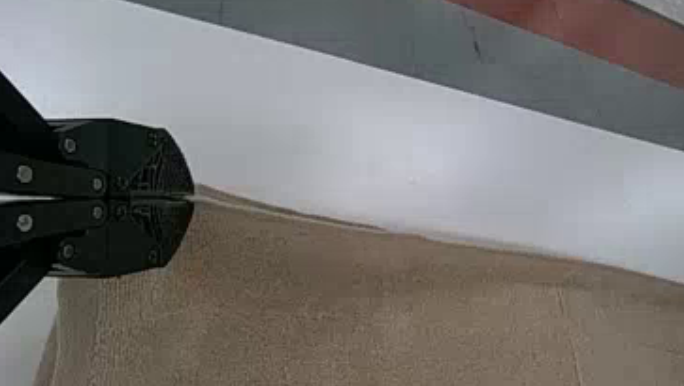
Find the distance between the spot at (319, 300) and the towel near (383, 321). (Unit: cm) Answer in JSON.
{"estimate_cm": 5.2}
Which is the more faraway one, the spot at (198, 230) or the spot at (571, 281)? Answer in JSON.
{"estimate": "spot at (571, 281)"}
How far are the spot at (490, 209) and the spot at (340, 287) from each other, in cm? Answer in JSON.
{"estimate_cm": 19.8}
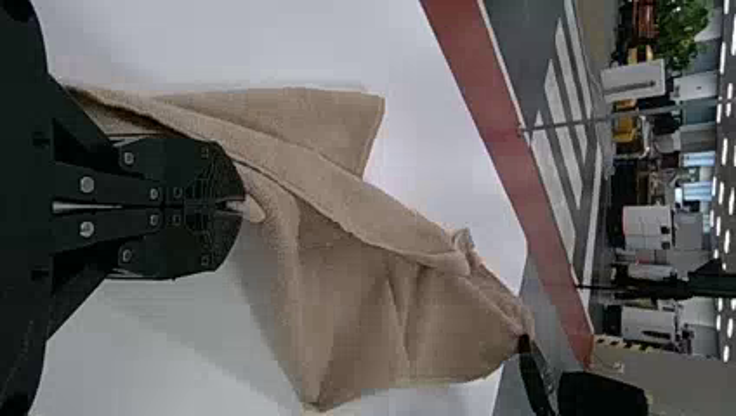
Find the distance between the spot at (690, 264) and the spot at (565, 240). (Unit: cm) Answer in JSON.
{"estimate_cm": 492.6}
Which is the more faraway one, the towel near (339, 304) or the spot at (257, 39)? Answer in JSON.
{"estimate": "towel near (339, 304)"}
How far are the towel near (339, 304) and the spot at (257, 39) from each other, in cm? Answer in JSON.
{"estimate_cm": 27.5}
